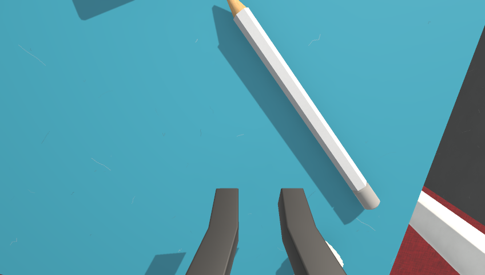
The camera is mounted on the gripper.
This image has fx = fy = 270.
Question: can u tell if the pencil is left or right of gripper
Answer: Right.

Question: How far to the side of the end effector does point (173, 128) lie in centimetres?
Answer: 4.4cm to the left.

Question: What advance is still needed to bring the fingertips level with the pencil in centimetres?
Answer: Approx. 3.7cm.

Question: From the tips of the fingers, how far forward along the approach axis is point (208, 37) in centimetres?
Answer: Approx. 6.6cm.

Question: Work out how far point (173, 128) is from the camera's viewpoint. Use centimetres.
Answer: Approx. 14.5cm.

